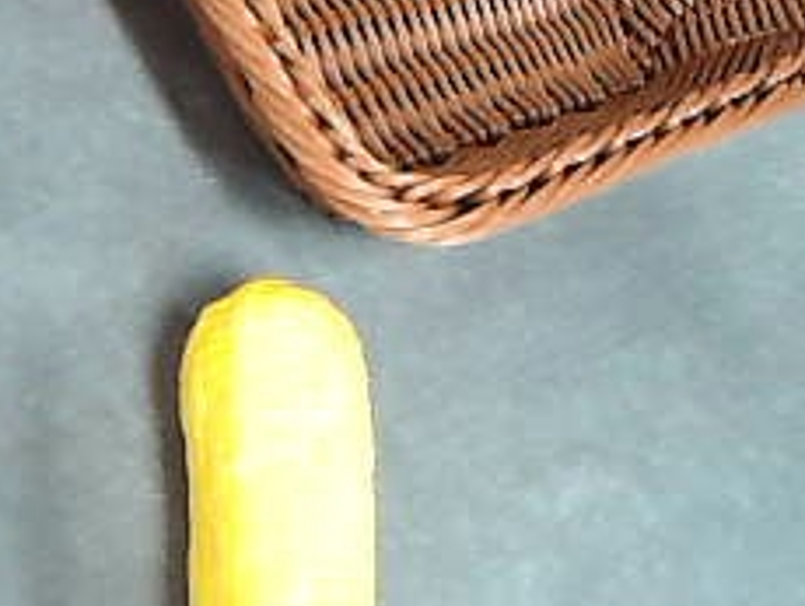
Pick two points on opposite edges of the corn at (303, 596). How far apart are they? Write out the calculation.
Physical size ≈ 3.8 cm
Endpoints: (190, 600), (372, 594)
Apparent size = sqrt((372 - 190)^2 + (600 - 594)^2) = 182 px
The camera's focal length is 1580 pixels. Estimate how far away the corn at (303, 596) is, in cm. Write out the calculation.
Depth = focal length * physical size / apparent size = 1580 * 3.8 / 182 = 33.0 cm
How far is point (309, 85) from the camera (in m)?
0.368
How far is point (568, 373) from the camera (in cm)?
43.2
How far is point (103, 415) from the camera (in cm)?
37.5
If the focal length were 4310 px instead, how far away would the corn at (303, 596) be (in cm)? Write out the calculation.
Depth = focal length * physical size / apparent size = 4310 * 3.8 / 182 = 90.0 cm
